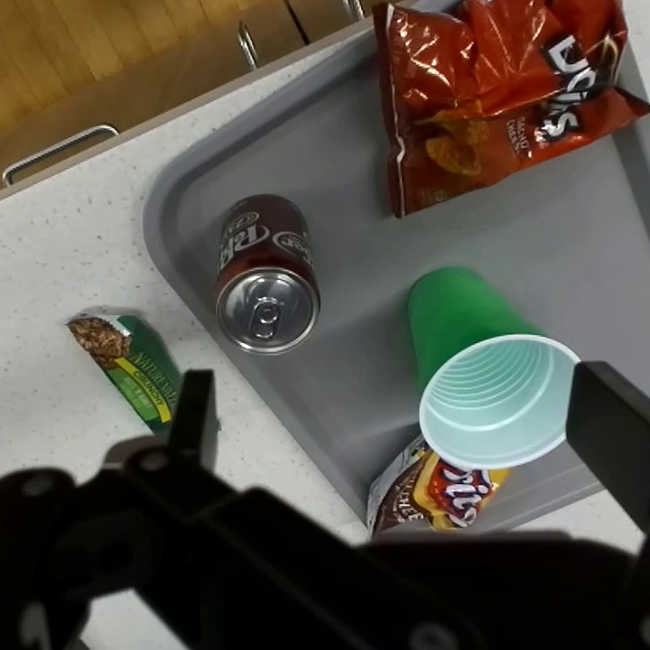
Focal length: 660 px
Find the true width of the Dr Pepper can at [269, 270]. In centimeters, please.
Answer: ~5.1 centimeters
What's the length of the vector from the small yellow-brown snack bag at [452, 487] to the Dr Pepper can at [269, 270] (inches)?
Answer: ~11.2 inches
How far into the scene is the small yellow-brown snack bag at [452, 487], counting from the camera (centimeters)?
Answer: ~52.3 centimeters
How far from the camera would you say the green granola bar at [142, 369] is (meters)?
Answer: ~0.461 meters
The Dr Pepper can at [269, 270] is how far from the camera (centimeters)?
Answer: ~33.6 centimeters
